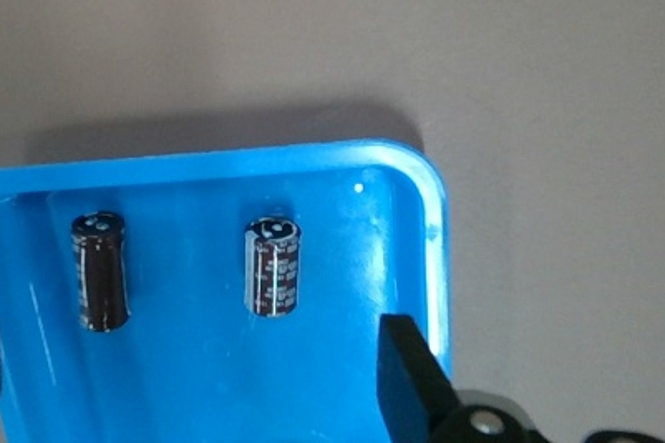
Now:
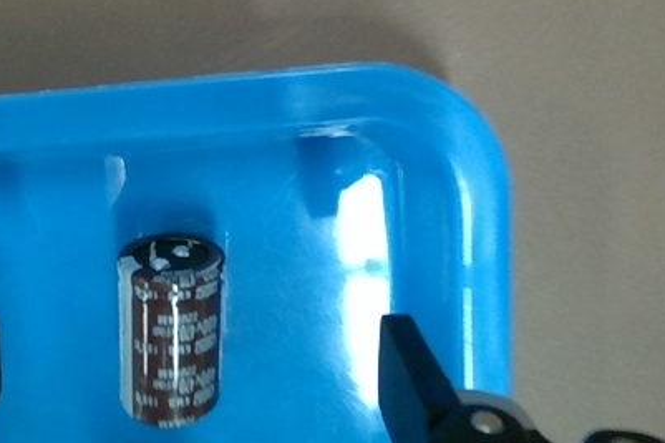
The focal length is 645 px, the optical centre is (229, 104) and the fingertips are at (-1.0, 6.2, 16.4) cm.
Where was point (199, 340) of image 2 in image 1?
[288, 273]
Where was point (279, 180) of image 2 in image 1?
[327, 190]
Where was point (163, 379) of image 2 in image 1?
[269, 292]
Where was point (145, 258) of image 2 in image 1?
[259, 231]
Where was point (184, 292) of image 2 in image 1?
[281, 249]
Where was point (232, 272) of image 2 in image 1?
[303, 238]
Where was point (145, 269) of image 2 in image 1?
[260, 237]
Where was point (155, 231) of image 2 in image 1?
[263, 216]
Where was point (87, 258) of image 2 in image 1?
[224, 230]
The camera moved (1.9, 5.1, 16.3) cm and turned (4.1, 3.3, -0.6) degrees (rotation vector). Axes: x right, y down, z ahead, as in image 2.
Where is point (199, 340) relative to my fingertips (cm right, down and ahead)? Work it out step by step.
Same point in image 1: (288, 273)
Lens distortion: small
Without the rotation = (288, 273) rotated by (-4.1, -3.3, 0.6) degrees = (250, 323)
Parallax in x = 250 - 199 = 51 px
Pixels from centre = 250 - 229 = 21 px
Depth = (focal length * move right - pixels from centre * move ahead) / parallax = (645 * 1.9 - 21 * 16.3) / 51 = (1225.5 - 342.3) / 51 = 883.2 / 51 = 17.3 cm
Right of the camera = (x - centre x) * depth / focal length = (199 - 229) * 17.3 / 645 = -0.8 cm
Down from the camera = (y - centre y) * depth / focal length = (340 - 104) * 17.3 / 645 = 6.3 cm
Offset = (right, down, depth) - fingertips = (-0.8, 6.3, 17.3) - (-1.0, 6.2, 16.4) = (0.2, 0.1, 0.9) cm
Would the fingertips close on that exact spot? maybe
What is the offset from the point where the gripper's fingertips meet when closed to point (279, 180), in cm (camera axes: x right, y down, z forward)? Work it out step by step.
Same point in image 1: (327, 190)
Lens distortion: small
Without the rotation = (327, 190) rotated by (-4.1, -3.3, 0.6) degrees = (289, 238)
Parallax in y = 238 - 180 = 58 px
Pixels from centre = 238 - 104 = 134 px
Depth = (focal length * move down - pixels from centre * move ahead) / parallax = (645 * 5.1 - 134 * 16.3) / 58 = (3289.5 - 2184.2) / 58 = 1105.3 / 58 = 19.1 cm
Right of the camera = (x - centre x) * depth / focal length = (279 - 229) * 19.1 / 645 = 1.5 cm
Down from the camera = (y - centre y) * depth / focal length = (180 - 104) * 19.1 / 645 = 2.3 cm
Offset = (right, down, depth) - fingertips = (1.5, 2.3, 19.1) - (-1.0, 6.2, 16.4) = (2.5, -3.9, 2.7) cm
Would the fingertips close on that exact spot? no
